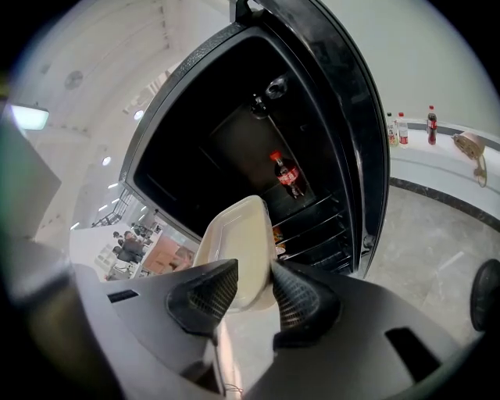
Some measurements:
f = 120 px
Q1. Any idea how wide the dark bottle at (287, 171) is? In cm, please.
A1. 6.3

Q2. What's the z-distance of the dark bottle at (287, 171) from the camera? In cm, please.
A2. 32.1

